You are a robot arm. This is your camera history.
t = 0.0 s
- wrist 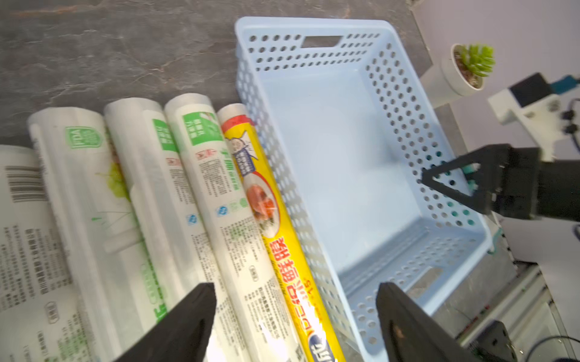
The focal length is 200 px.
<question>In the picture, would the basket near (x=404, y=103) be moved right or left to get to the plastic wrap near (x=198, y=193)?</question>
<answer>Left.</answer>
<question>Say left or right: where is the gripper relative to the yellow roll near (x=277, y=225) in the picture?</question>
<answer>Right.</answer>
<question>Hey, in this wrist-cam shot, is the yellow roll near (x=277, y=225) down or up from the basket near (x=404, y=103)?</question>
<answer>Down.</answer>
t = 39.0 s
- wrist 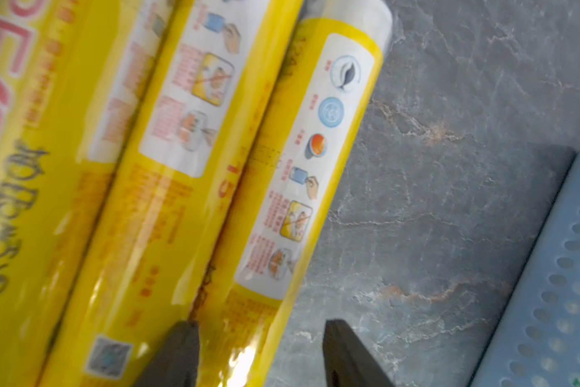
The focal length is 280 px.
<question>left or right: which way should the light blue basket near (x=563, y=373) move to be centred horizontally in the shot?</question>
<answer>Left.</answer>
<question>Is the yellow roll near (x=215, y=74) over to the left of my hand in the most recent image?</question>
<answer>Yes.</answer>
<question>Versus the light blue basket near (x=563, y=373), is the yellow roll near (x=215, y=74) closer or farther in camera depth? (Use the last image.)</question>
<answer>Closer.</answer>
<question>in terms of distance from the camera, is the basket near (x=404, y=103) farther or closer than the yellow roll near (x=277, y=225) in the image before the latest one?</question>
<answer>Farther.</answer>
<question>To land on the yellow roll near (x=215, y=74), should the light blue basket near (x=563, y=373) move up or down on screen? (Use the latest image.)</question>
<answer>Up.</answer>
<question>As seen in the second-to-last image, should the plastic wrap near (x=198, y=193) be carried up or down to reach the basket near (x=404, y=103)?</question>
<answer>Up.</answer>
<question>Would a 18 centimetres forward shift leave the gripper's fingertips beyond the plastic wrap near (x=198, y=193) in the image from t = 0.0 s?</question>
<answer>Yes.</answer>
